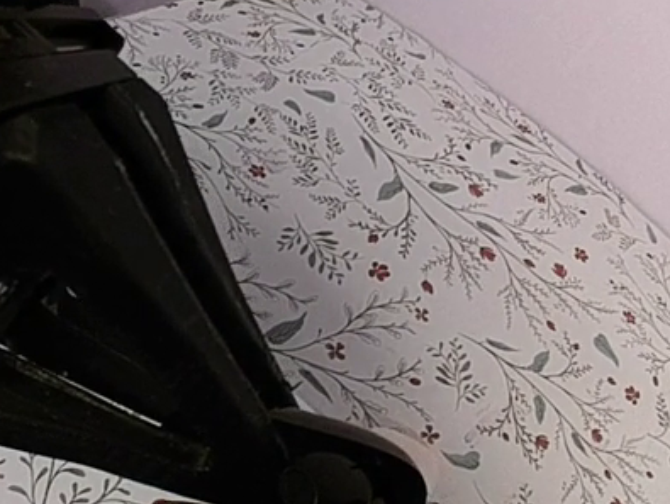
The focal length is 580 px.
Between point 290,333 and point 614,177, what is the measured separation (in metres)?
0.43

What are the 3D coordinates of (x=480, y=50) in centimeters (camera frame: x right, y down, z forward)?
(17.5, -23.5, 64.1)

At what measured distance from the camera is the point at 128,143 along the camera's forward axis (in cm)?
9.5

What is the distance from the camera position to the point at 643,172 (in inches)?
22.47

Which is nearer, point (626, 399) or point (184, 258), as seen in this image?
point (184, 258)

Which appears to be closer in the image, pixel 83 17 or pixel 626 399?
pixel 83 17

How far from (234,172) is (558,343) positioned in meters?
0.29

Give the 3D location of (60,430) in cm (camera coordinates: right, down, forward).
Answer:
(-4.8, 3.2, 9.1)

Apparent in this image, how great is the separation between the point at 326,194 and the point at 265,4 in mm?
311

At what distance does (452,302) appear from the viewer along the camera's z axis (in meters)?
0.43

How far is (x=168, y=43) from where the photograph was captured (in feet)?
1.78

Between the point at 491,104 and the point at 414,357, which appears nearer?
the point at 414,357

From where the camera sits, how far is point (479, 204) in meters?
0.51

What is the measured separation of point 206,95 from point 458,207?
24.8 centimetres

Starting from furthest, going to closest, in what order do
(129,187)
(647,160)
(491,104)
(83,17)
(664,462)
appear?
(491,104), (647,160), (664,462), (83,17), (129,187)

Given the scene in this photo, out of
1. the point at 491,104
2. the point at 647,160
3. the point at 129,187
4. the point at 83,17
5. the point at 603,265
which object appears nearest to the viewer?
the point at 129,187

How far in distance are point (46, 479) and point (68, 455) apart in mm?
228

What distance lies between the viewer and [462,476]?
346 mm

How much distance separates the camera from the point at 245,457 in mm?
96

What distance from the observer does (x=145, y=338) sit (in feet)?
0.27

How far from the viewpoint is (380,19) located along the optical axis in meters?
0.69

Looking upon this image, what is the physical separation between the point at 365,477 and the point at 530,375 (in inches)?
13.37

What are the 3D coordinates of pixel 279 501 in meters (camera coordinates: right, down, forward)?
(-0.010, 0.046, 0.100)
